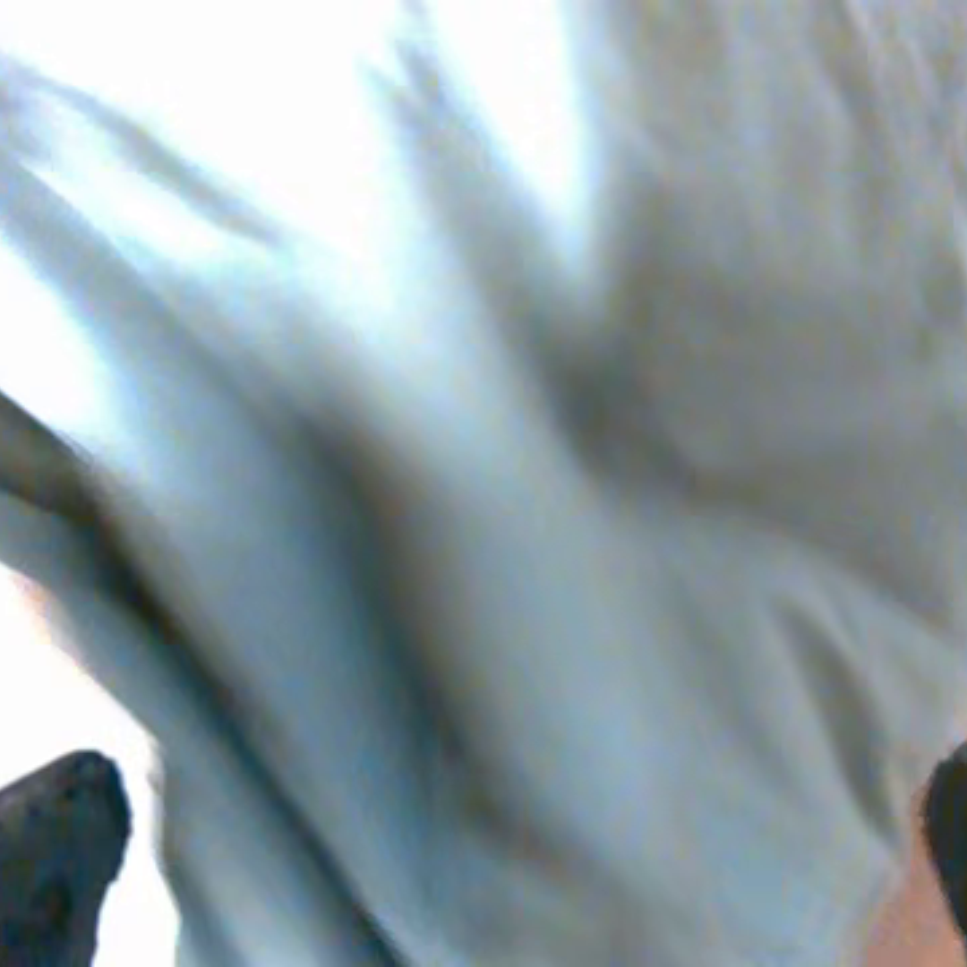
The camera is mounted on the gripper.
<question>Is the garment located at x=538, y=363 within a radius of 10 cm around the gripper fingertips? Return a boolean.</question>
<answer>False</answer>
